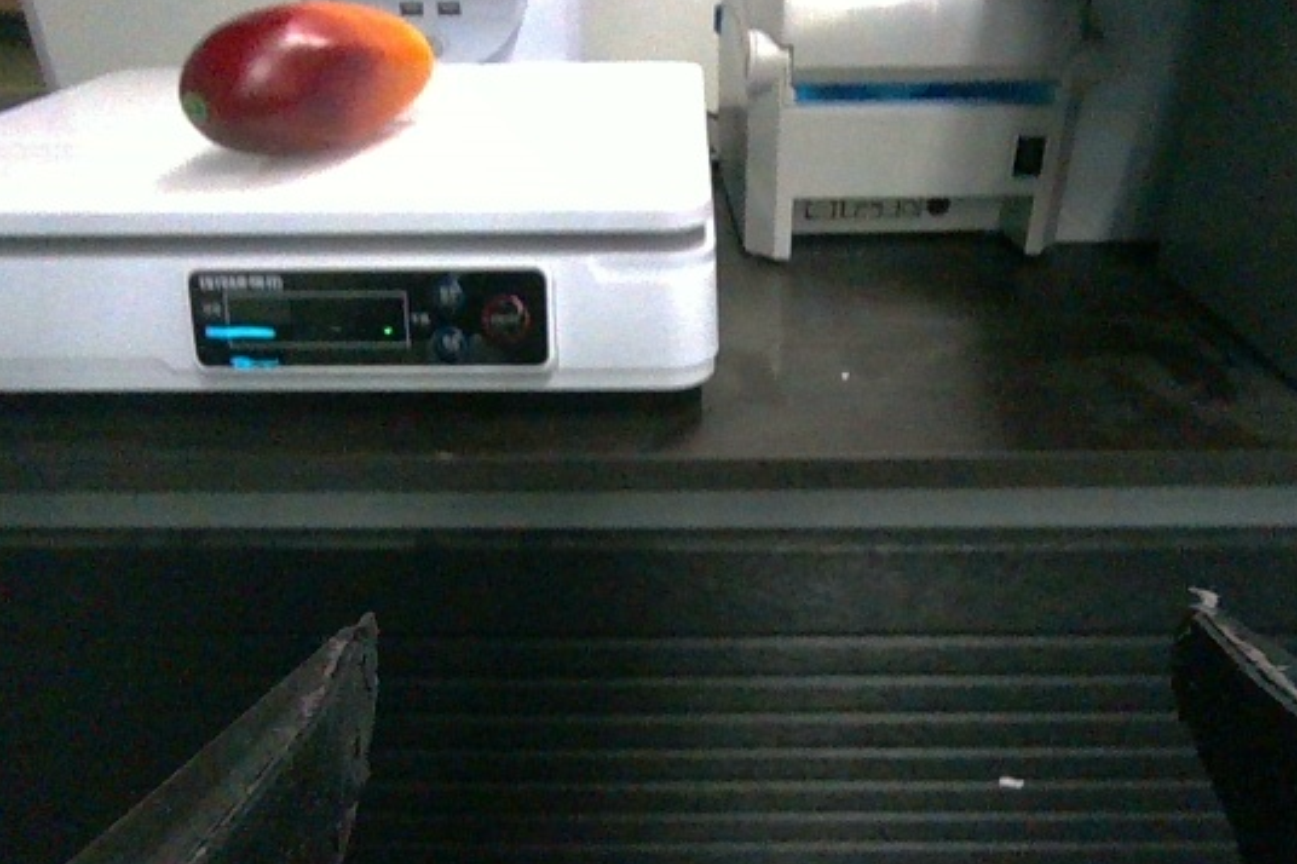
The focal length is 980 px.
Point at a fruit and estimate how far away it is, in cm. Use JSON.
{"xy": [308, 73], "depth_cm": 37.1}
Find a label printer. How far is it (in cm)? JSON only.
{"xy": [901, 47], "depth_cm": 47.9}
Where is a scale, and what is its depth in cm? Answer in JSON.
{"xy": [519, 243], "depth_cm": 35.0}
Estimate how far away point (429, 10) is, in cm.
62.7
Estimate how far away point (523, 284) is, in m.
0.349
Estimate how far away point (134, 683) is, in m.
0.408
